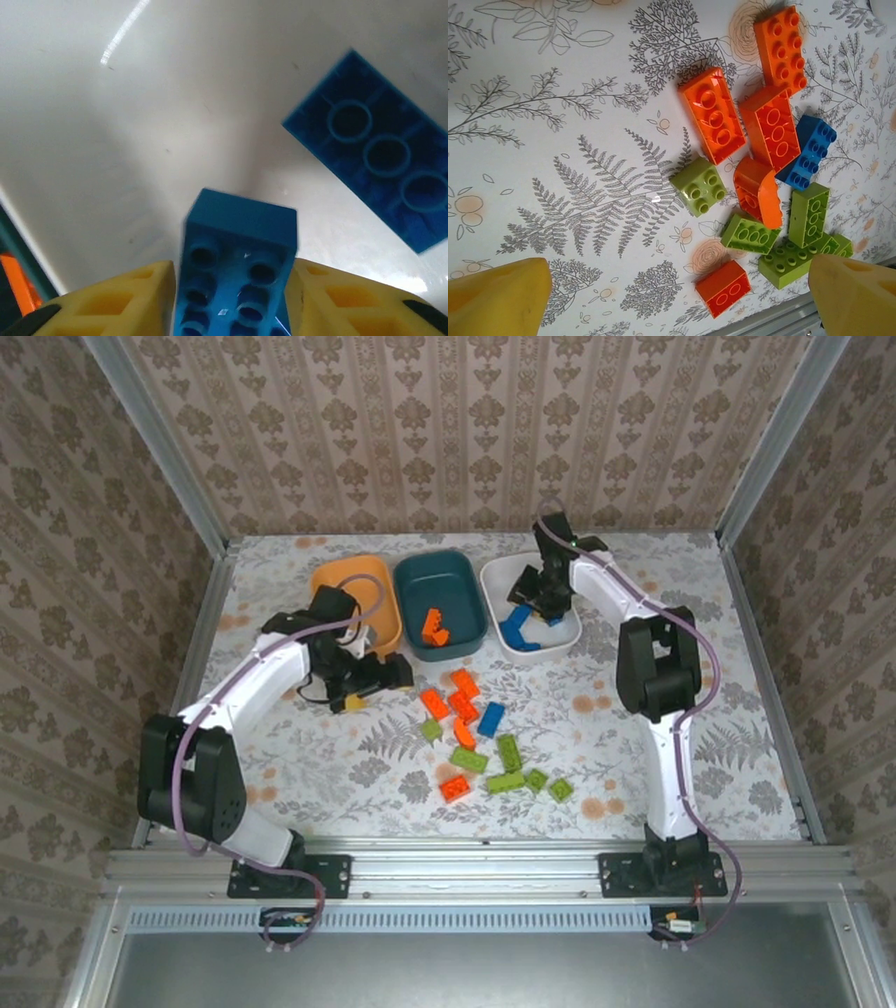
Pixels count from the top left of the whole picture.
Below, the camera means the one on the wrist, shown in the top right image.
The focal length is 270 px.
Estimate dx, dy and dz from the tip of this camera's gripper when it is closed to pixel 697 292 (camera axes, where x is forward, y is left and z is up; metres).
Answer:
(0.176, -0.021, -0.089)

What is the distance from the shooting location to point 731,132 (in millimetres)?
209

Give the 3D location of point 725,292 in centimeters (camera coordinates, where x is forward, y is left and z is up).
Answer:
(25.9, -4.9, -11.9)

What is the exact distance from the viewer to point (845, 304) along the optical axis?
76mm

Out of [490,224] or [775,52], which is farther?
[775,52]

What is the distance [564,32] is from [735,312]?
0.327 metres

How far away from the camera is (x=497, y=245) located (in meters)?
0.167

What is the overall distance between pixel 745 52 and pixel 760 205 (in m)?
0.118

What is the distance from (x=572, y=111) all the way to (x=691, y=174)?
3.59 inches

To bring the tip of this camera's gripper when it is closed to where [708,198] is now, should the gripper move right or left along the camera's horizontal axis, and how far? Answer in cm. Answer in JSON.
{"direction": "right", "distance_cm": 2.4}

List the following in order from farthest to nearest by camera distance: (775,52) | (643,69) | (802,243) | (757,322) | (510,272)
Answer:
(757,322), (802,243), (775,52), (643,69), (510,272)

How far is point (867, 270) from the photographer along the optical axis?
77mm

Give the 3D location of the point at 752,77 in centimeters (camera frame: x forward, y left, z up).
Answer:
(20.9, -6.0, 7.0)

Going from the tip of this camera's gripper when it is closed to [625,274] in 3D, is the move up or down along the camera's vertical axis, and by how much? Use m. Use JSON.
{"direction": "down", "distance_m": 0.053}

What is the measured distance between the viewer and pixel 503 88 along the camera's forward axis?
140mm

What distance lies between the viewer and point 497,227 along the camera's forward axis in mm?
163

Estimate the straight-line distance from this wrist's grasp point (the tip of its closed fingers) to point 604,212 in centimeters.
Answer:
11.2

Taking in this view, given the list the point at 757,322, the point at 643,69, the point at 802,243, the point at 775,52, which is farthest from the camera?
the point at 757,322

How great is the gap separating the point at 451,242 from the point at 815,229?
312mm

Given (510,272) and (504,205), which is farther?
(504,205)

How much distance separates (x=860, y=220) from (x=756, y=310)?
0.640 feet

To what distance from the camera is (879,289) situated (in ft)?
0.219

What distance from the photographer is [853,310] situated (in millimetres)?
72

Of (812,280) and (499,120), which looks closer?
(812,280)

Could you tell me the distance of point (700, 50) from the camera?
0.596ft

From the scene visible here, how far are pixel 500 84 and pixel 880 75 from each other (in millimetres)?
339

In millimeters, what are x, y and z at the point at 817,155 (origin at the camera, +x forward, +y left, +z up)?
(247, -130, 12)
